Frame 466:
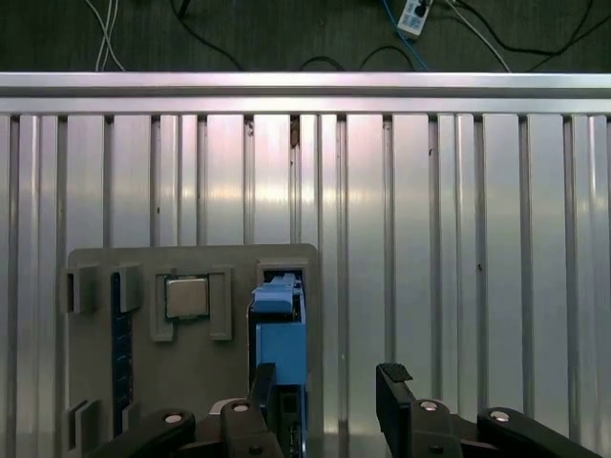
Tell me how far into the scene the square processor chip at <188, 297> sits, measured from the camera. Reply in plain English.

Approximately 30.3 centimetres.

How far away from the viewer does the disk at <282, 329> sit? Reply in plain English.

Somewhere near 16.2 centimetres.

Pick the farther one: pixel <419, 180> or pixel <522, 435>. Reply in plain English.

Looks like pixel <419, 180>.

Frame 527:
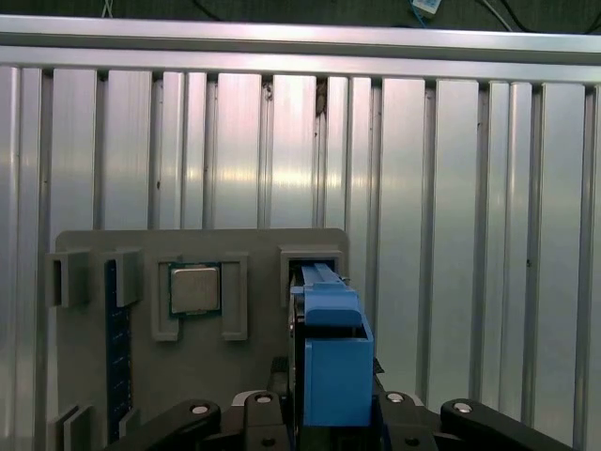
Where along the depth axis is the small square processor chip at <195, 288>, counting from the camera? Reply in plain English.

It's roughly 25.4 centimetres from the lens.

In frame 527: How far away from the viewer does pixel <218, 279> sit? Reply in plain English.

25.8 centimetres from the camera.

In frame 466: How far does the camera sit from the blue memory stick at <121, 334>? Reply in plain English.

About 29.4 centimetres from the camera.

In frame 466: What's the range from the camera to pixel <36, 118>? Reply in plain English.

32.3 centimetres from the camera.

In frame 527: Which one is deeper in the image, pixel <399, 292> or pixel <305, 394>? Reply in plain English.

Pixel <399, 292> is further away.

